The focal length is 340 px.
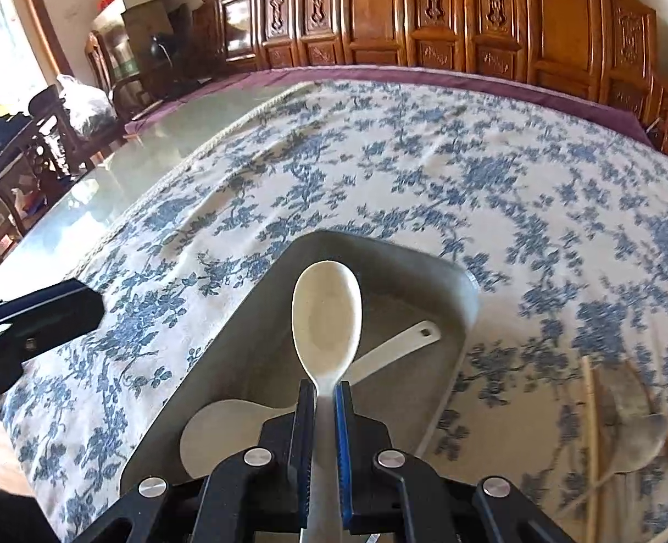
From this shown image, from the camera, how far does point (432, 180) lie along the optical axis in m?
0.330

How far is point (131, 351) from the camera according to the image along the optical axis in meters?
0.246

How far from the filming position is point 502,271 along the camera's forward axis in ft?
0.793

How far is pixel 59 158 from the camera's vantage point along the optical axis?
111.3 centimetres

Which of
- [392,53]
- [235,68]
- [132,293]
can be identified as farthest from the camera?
[235,68]

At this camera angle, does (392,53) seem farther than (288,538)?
Yes

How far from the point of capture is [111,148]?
1.419 m

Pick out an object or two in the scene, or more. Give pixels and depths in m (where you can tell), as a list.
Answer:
- grey metal tray [457, 289]: 0.187 m
- metal spoon [639, 426]

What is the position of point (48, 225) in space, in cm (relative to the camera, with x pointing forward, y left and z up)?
(49.8, 56.9, 11.3)

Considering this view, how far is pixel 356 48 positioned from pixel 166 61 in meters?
0.978

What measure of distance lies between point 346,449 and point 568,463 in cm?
16.0

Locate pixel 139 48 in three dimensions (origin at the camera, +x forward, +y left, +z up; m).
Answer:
(1.282, 0.995, 1.219)

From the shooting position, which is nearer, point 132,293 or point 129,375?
point 129,375

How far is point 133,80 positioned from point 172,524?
6.164 ft

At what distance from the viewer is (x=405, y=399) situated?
18.7 cm

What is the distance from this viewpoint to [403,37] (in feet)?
3.374

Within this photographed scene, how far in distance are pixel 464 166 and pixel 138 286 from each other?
36.7cm

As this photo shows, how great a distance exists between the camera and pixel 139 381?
8.66 inches
